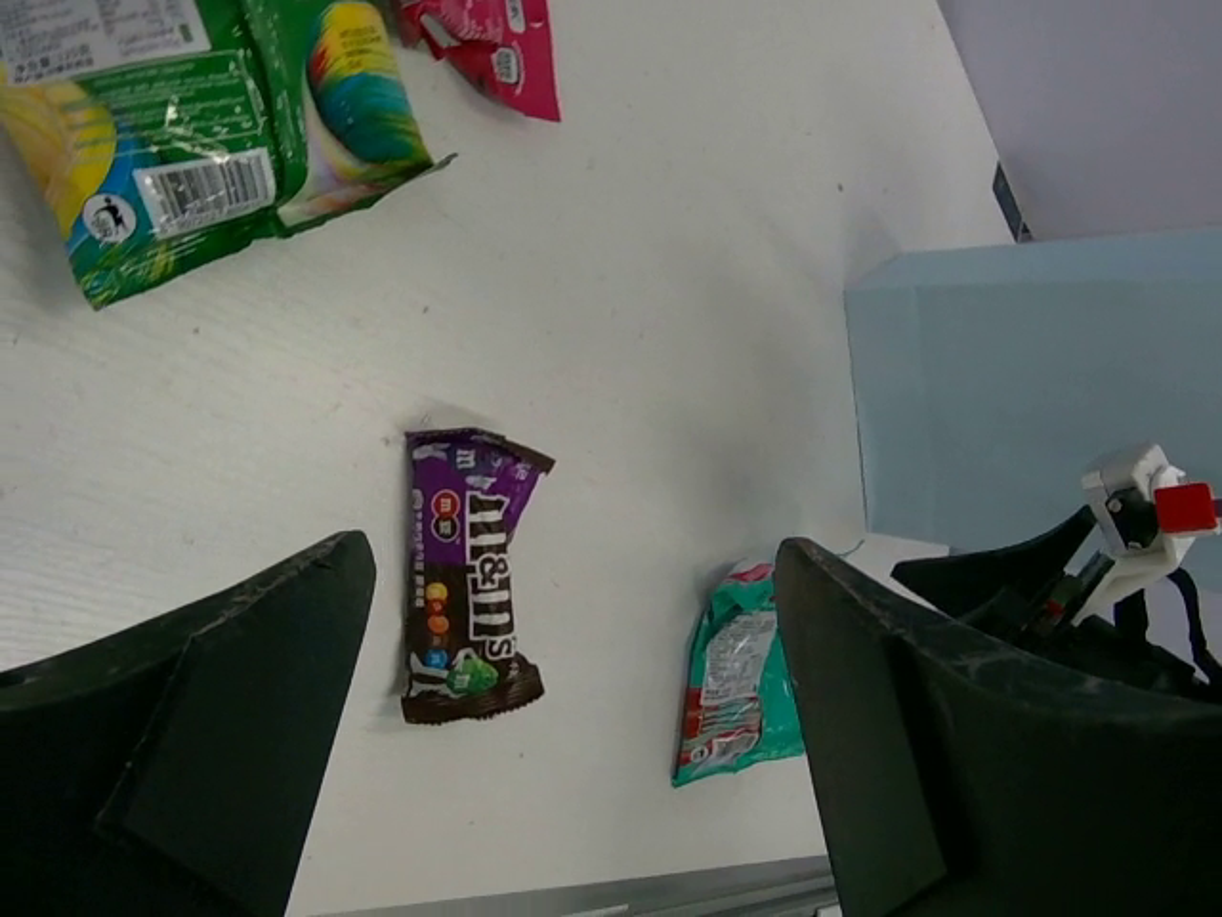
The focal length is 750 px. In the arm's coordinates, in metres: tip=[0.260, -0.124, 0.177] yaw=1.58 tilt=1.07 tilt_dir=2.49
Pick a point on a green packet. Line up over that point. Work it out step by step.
Green packet: pixel (184, 132)
Spot straight below the gripper: (231, 476)
Error right in the image: about -0.024 m
Error up in the image: about 0.100 m
Image right, in the arm's axes = (cos(yaw), sin(yaw)) = (cos(1.58), sin(1.58)) = (-0.009, 1.000)
Image up, in the arm's axes = (-sin(yaw), cos(yaw)) = (-1.000, -0.009)
Move = error right * image right + error up * image up = -0.024 * (-0.009, 1.000) + 0.100 * (-1.000, -0.009) = (-0.100, -0.025) m
Goal = tip + move = (0.260, -0.124) + (-0.100, -0.025) = (0.160, -0.149) m
Distance to move = sqrt((-0.100)^2 + (-0.025)^2) = 0.103 m
Already lined up (within 0.02 m)? 0.103 >= 0.02, so no
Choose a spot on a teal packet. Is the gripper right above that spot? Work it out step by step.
Teal packet: pixel (739, 715)
Spot straight below the gripper: (231, 476)
Error right in the image: about 0.289 m
Error up in the image: about -0.178 m
Image right, in the arm's axes = (cos(yaw), sin(yaw)) = (cos(1.58), sin(1.58)) = (-0.009, 1.000)
Image up, in the arm's axes = (-sin(yaw), cos(yaw)) = (-1.000, -0.009)
Move = error right * image right + error up * image up = 0.289 * (-0.009, 1.000) + (-0.178) * (-1.000, -0.009) = (0.175, 0.291) m
Goal = tip + move = (0.260, -0.124) + (0.175, 0.291) = (0.435, 0.167) m
Distance to move = sqrt(0.175^2 + 0.291^2) = 0.340 m
Lined up (within 0.02 m)? 0.340 >= 0.02, so no
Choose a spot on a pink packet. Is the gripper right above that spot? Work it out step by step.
Pink packet: pixel (499, 39)
Spot straight below the gripper: (231, 476)
Error right in the image: about 0.097 m
Error up in the image: about 0.164 m
Image right, in the arm's axes = (cos(yaw), sin(yaw)) = (cos(1.58), sin(1.58)) = (-0.009, 1.000)
Image up, in the arm's axes = (-sin(yaw), cos(yaw)) = (-1.000, -0.009)
Move = error right * image right + error up * image up = 0.097 * (-0.009, 1.000) + 0.164 * (-1.000, -0.009) = (-0.165, 0.096) m
Goal = tip + move = (0.260, -0.124) + (-0.165, 0.096) = (0.095, -0.028) m
Distance to move = sqrt((-0.165)^2 + 0.096^2) = 0.191 m
Lined up (within 0.02 m)? 0.191 >= 0.02, so no
